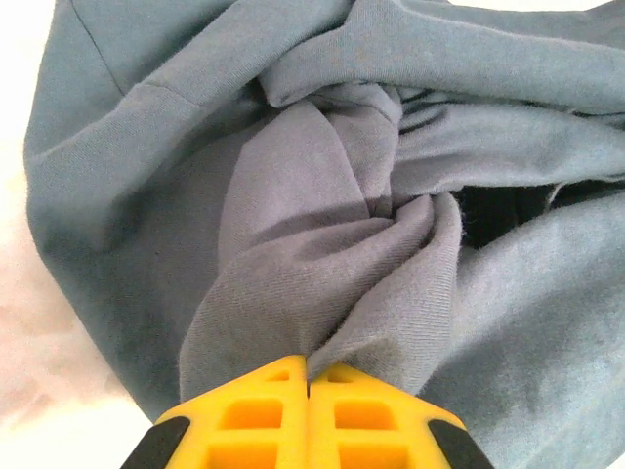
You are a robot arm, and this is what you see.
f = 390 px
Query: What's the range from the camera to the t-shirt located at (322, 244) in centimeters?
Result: 10.5 cm
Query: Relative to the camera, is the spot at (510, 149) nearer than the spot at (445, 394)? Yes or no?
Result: no
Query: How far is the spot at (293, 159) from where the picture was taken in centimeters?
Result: 12.2 cm
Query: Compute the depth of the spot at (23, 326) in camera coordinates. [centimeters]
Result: 15.2 cm
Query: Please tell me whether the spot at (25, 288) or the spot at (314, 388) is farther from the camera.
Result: the spot at (25, 288)
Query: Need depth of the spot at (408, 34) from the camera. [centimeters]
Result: 12.9 cm
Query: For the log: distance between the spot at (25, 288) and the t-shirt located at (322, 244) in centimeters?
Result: 13.0 cm
